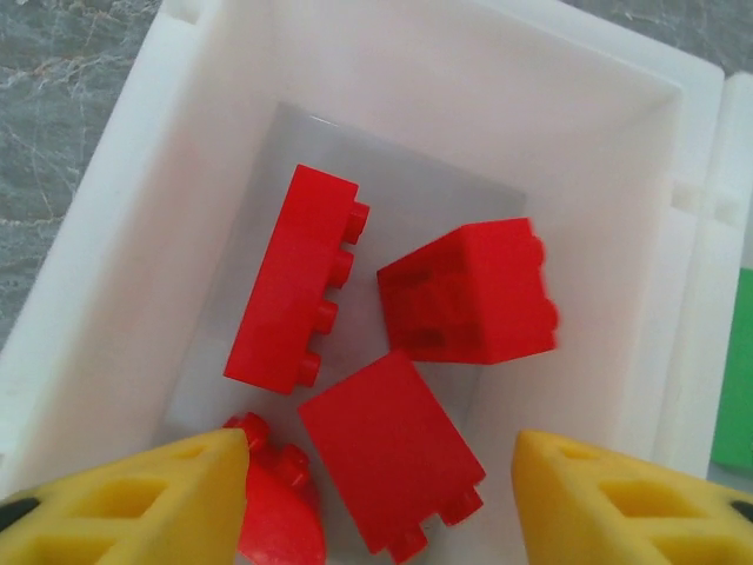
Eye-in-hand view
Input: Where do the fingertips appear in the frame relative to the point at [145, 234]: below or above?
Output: Below.
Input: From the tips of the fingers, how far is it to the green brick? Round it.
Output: 15 centimeters.
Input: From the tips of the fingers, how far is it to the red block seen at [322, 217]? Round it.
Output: 7 centimeters.
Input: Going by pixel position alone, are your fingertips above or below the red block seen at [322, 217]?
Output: Below.
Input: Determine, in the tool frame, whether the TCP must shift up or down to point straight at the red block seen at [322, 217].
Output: Up.
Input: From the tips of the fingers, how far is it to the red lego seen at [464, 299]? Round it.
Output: 4 centimeters.
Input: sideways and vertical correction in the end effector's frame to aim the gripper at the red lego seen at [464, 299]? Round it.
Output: Right by 2 centimeters and up by 2 centimeters.
